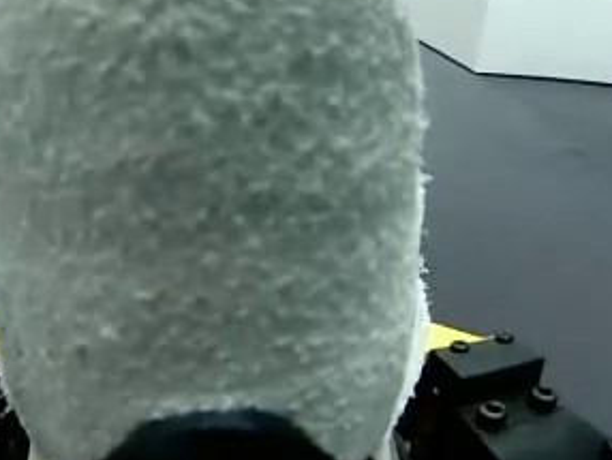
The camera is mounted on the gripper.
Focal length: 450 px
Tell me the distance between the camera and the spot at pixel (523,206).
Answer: 22.6 cm
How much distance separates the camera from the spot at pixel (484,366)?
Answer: 7.7 cm
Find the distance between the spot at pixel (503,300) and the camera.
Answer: 16.6 cm
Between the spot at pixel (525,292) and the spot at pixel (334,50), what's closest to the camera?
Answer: The spot at pixel (334,50)
